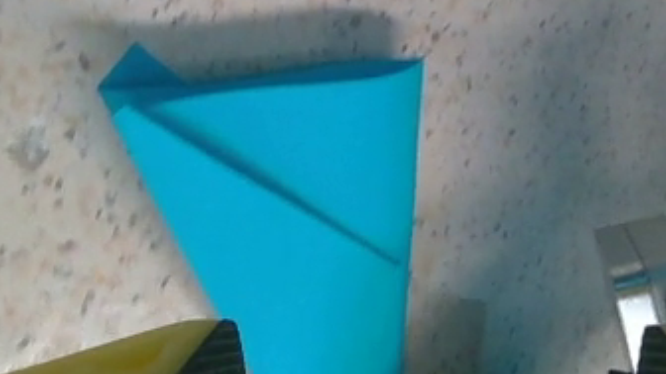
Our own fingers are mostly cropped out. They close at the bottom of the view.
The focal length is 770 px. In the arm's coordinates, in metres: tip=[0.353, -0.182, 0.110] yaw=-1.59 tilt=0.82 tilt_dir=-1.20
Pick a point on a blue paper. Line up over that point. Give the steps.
Blue paper: at (280, 175)
Going straight down, the gripper lands at: (111, 172)
Gap right in the image: about 0.035 m
Gap up in the image: about -0.006 m
Image right, in the arm's axes = (cos(yaw), sin(yaw)) = (cos(-1.59), sin(-1.59)) = (-0.019, -1.000)
Image up, in the arm's axes = (-sin(yaw), cos(yaw)) = (1.000, -0.019)
Move = gap right * image right + gap up * image up = 0.035 * (-0.019, -1.000) + (-0.006) * (1.000, -0.019) = (-0.007, -0.035) m
New position = tip + move = (0.353, -0.182) + (-0.007, -0.035) = (0.346, -0.217) m
Distance to move = sqrt((-0.007)^2 + (-0.035)^2) = 0.036 m
Already lined up (within 0.02 m)? 0.036 >= 0.02, so no
